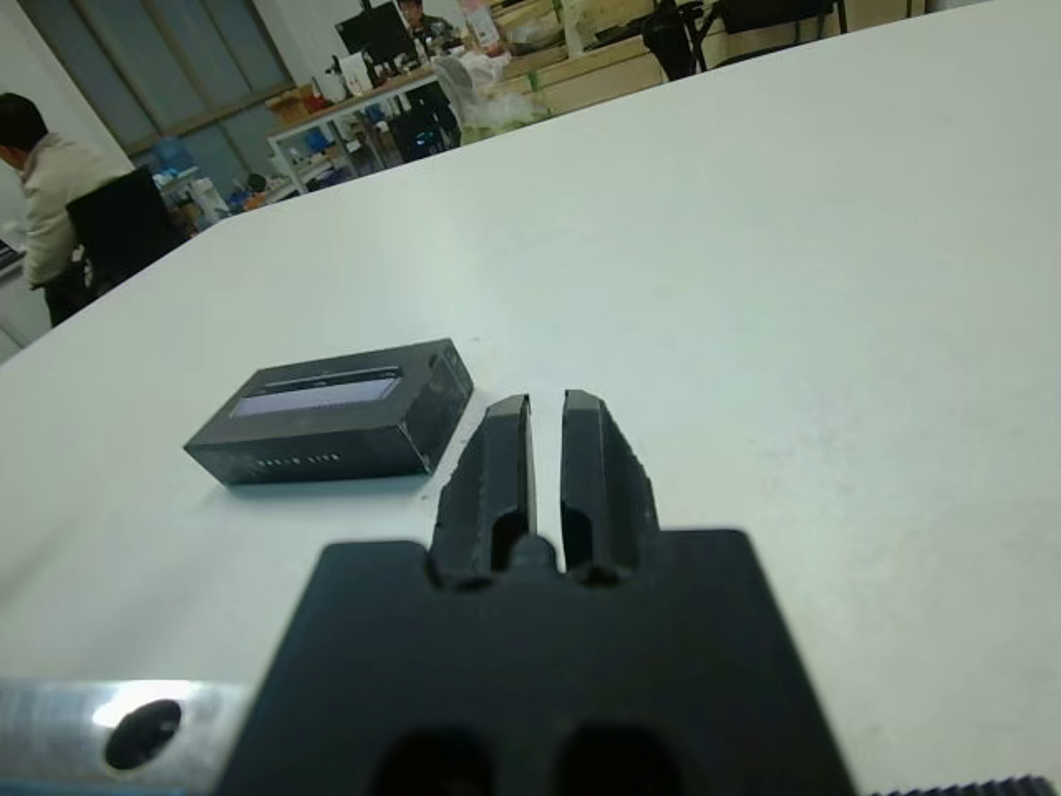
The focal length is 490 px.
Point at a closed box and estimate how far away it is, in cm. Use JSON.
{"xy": [334, 412], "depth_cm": 19.2}
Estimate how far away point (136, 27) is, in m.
3.191
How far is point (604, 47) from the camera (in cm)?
209.8
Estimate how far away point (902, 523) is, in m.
0.117
